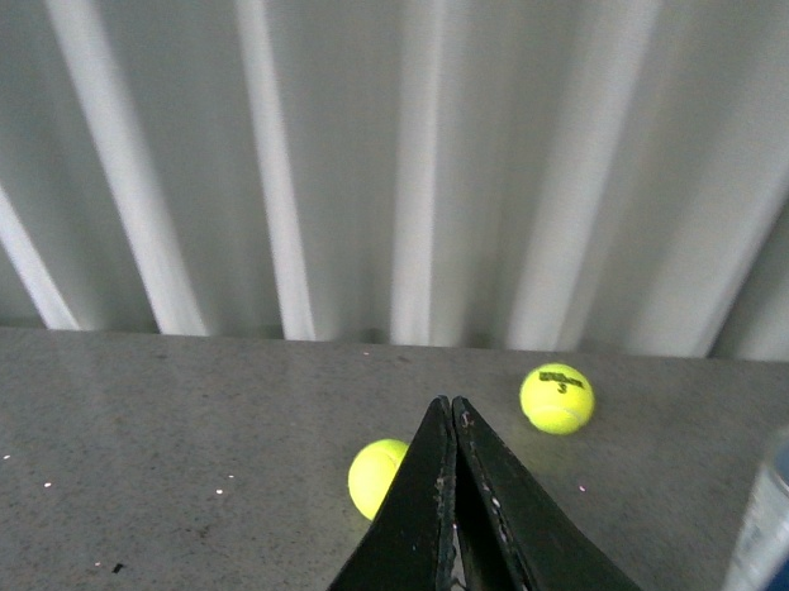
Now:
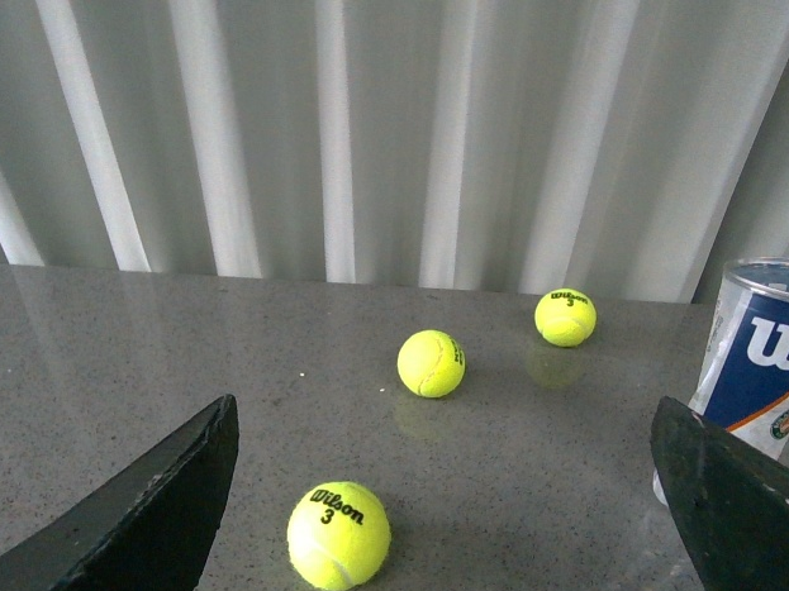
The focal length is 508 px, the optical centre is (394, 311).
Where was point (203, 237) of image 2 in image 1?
[139, 289]
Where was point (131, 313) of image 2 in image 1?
[48, 394]
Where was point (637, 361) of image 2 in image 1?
[641, 450]
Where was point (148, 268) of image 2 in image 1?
[77, 327]
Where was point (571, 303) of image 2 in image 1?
[564, 388]
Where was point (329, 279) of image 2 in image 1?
[287, 335]
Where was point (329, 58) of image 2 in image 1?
[261, 93]
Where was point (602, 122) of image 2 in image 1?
[603, 165]
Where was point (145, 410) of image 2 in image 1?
[39, 552]
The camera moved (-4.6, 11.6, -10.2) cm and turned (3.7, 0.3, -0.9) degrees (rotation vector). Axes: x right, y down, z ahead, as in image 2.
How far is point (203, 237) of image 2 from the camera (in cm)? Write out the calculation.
In image 1: (139, 289)
Lens distortion: small
Without the rotation = (139, 289) rotated by (-3.7, -0.3, 0.9) degrees = (136, 318)
Shift in y = 318 - 237 = 81 px
Pixels from centre = 318 - 311 = 7 px
Depth = (focal length × move down - pixels from centre × move ahead) / shift = (508 × 11.6 - 7 × (-10.2)) / 81 = (5892.8 - (-71.4)) / 81 = 5964.2 / 81 = 73.6 cm
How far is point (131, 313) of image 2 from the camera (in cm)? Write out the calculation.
In image 1: (48, 394)
Lens distortion: small
Without the rotation = (48, 394) rotated by (-3.7, -0.3, 0.9) degrees = (38, 423)
Shift in y = 423 - 313 = 110 px
Pixels from centre = 423 - 311 = 112 px
Depth = (focal length × move down - pixels from centre × move ahead) / shift = (508 × 11.6 - 112 × (-10.2)) / 110 = (5892.8 - (-1142.4)) / 110 = 7035.2 / 110 = 64.0 cm
